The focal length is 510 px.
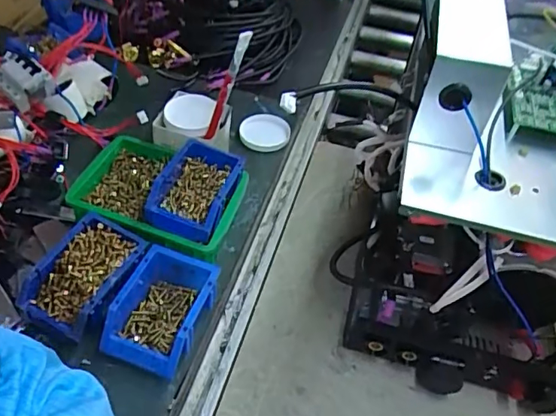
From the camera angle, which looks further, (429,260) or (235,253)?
(235,253)

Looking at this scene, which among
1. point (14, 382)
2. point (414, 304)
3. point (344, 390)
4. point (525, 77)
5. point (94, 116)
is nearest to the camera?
point (14, 382)

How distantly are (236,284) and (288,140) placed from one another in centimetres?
38.0

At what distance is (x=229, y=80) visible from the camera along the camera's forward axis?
2.558 ft

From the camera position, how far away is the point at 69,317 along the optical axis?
66.5 cm

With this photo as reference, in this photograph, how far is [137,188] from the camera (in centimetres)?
82.9

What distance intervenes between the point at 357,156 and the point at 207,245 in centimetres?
25.8

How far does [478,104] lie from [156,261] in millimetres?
469

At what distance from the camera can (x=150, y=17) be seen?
4.148 feet

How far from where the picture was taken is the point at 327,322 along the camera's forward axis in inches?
31.13

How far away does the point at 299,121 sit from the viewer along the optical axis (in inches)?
46.11

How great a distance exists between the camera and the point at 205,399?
0.687 meters

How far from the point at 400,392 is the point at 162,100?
69.9 cm

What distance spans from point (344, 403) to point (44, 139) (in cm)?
66.5

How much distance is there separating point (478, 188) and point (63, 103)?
724mm

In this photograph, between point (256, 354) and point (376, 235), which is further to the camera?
point (376, 235)

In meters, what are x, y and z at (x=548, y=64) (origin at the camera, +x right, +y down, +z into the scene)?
(0.336, -0.178, 0.651)

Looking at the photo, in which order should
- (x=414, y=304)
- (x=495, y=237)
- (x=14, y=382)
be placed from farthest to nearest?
(x=414, y=304) > (x=495, y=237) > (x=14, y=382)

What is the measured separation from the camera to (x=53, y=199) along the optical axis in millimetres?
861

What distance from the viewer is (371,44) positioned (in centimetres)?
162.1

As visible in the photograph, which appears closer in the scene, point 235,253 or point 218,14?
point 235,253

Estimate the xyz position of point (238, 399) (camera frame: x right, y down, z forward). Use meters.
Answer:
(-0.054, 0.258, 0.687)

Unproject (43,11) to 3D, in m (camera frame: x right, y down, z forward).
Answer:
(-0.543, -0.455, 1.167)
